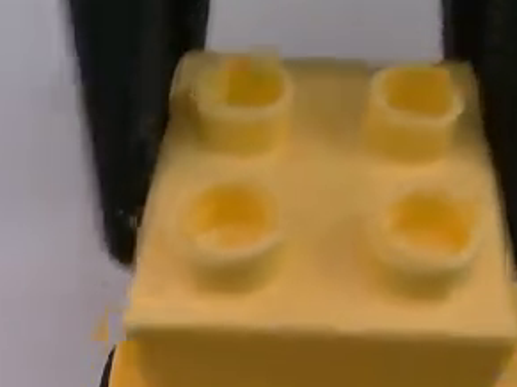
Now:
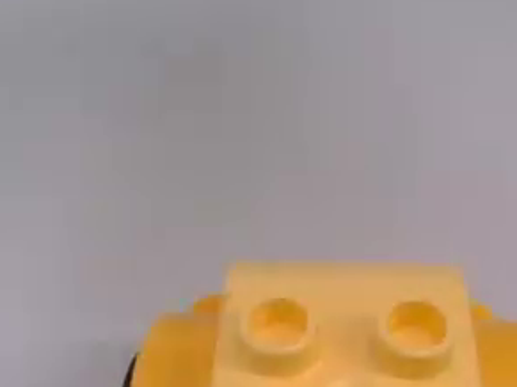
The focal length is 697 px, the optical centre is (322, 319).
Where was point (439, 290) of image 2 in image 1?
moved
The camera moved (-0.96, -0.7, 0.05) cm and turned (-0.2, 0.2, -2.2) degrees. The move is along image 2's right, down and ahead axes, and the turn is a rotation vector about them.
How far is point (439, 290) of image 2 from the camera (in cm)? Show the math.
Same point in image 1: it moved, so can't triangulate
Depth by eye ~ 9.0 cm
